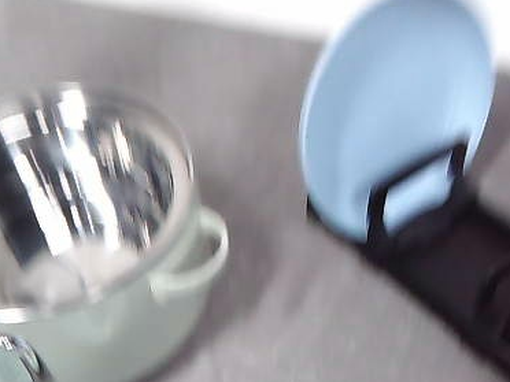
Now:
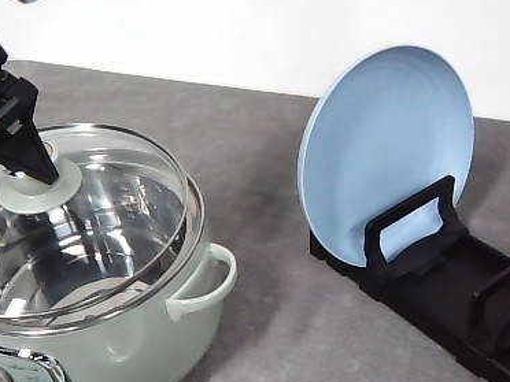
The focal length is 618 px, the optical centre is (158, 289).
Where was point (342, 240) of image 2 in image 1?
[343, 205]
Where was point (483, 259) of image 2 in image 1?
[493, 229]
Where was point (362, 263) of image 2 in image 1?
[363, 236]
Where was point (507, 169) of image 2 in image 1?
out of view
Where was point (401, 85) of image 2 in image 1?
[417, 32]
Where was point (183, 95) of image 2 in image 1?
[171, 28]
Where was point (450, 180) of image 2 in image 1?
[465, 141]
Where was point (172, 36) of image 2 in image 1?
out of view
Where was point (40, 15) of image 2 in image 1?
out of view
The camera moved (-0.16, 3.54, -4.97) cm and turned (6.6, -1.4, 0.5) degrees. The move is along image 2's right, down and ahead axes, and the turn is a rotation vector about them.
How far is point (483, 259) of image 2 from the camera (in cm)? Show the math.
Same point in image 1: (493, 229)
Lens distortion: small
Without the rotation = (493, 229) rotated by (-6.6, 1.4, -0.5) degrees = (511, 297)
Parallax in y = 297 − 259 = 38 px
Pixels from centre = 297 − 289 = 8 px
Depth = (focal length × move down − pixels from centre × move ahead) ÷ parallax = (618 × 3.54 − 8 × (-4.97)) ÷ 38 = (2187.72 − (-39.76)) ÷ 38 = 2227.48 ÷ 38 = 58.6 cm
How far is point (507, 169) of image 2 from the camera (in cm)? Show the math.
Same point in image 1: out of view, so can't triangulate
Depth by eye ≈ 68.6 cm
